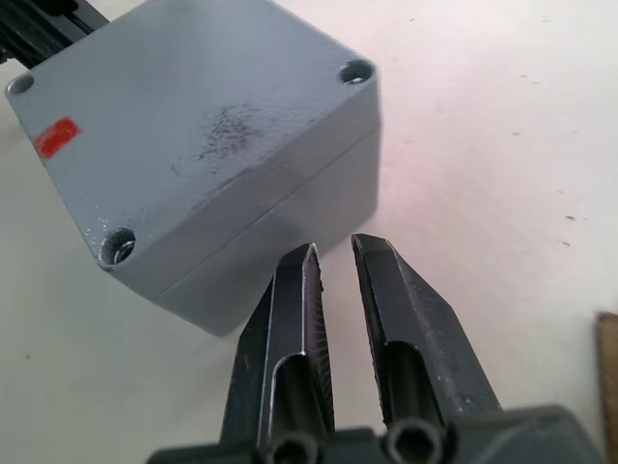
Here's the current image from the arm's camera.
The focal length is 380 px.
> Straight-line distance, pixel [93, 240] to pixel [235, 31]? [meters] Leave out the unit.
0.064
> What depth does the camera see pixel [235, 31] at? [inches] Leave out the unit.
3.9
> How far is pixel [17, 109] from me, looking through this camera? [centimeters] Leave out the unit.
10.0
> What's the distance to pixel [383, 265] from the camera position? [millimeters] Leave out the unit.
78
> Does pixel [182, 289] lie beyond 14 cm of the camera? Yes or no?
no
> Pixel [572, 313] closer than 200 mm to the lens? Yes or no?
yes
